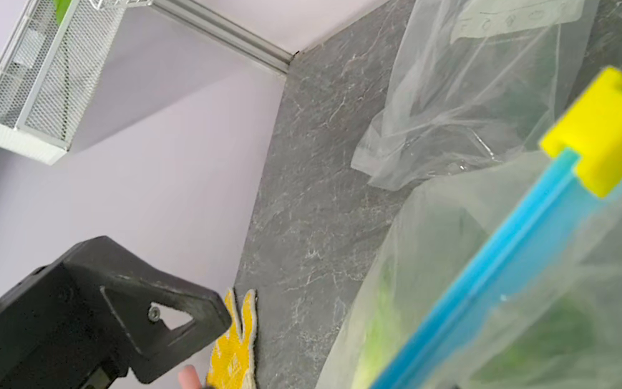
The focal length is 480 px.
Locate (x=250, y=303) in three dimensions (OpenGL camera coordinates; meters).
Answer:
(-0.080, -0.134, -0.674)

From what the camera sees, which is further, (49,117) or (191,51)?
(191,51)

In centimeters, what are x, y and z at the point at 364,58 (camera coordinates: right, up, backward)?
(7.2, 16.9, -61.7)

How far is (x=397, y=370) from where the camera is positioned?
0.289ft

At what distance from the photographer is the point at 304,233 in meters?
0.617

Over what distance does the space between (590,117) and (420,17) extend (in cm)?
49.3

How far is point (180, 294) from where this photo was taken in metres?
0.179

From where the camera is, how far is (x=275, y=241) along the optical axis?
0.676 m

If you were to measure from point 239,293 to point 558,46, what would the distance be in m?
0.525

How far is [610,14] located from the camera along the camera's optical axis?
0.334 m

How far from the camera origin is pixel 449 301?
92 mm

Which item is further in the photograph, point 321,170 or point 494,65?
point 321,170

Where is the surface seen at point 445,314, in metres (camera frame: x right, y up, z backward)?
(0.024, -0.019, -0.087)

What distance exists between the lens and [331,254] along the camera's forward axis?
0.552m

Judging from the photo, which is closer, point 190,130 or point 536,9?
point 536,9

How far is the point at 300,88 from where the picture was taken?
0.761 metres

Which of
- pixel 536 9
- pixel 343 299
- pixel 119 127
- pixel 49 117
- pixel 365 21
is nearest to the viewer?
pixel 536 9

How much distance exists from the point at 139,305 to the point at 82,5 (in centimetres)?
50.9

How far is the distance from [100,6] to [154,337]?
0.441m

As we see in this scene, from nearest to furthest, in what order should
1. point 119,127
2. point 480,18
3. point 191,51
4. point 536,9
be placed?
1. point 536,9
2. point 480,18
3. point 119,127
4. point 191,51

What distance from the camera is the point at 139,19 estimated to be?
2.566 ft

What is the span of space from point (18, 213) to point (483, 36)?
63.2 cm

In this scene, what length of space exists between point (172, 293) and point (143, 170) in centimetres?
62.3
